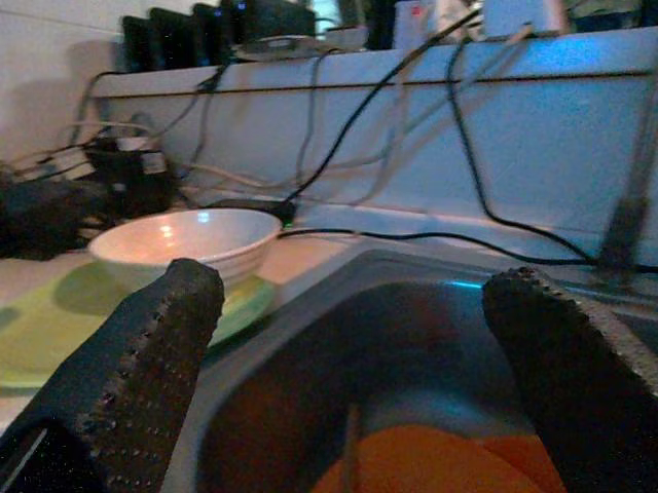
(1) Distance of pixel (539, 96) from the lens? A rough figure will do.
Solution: Roughly 16 inches from the viewpoint.
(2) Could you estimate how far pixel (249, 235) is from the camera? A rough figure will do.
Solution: That's 16 inches.
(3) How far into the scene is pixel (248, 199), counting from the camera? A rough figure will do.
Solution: Maybe 26 inches.
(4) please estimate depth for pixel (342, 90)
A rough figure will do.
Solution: That's 20 inches.
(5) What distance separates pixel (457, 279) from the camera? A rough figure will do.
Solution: The camera is 17 inches from pixel (457, 279).
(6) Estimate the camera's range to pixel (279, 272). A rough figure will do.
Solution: Somewhere near 18 inches.
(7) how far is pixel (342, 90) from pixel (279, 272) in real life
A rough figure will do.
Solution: Best guess: 10 inches.
